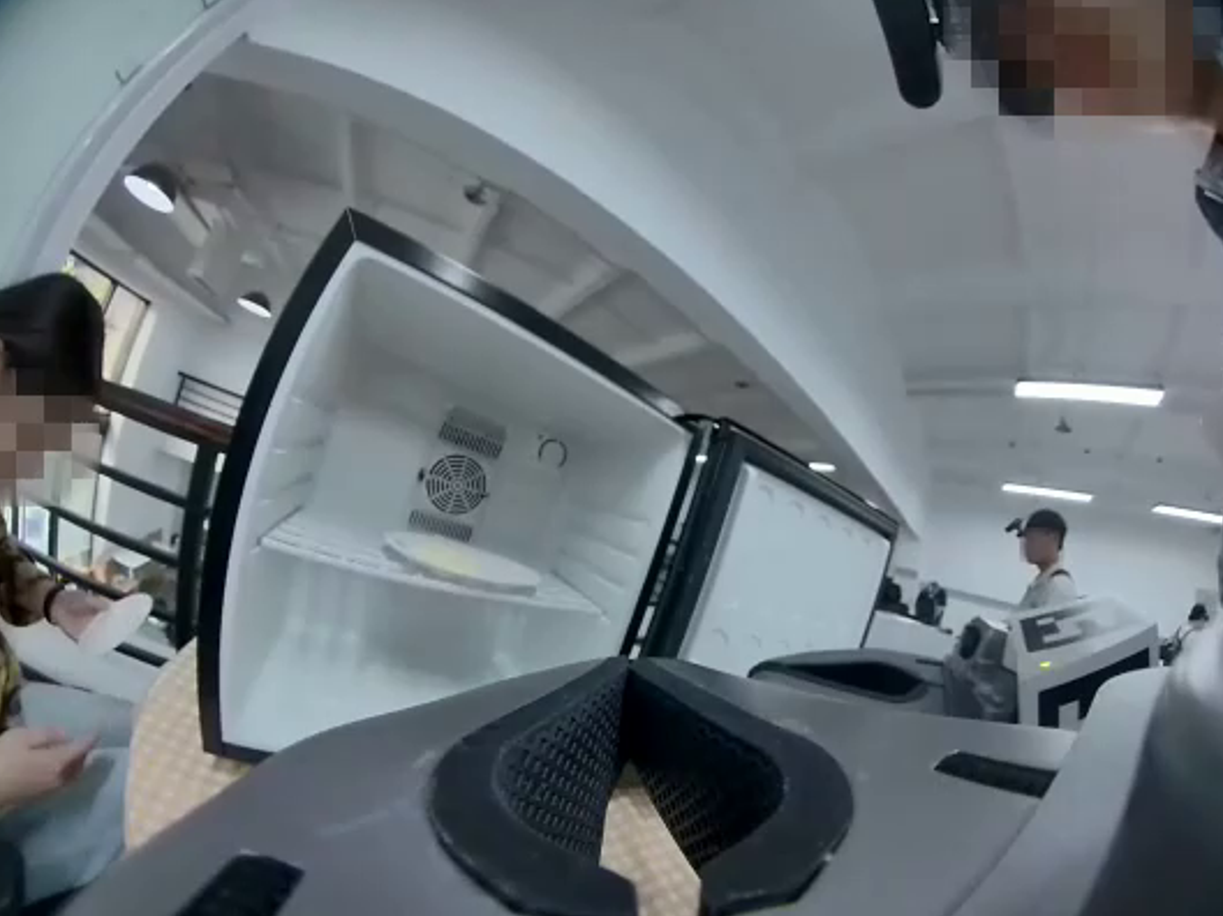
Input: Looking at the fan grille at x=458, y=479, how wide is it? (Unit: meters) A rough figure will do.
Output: 0.08m
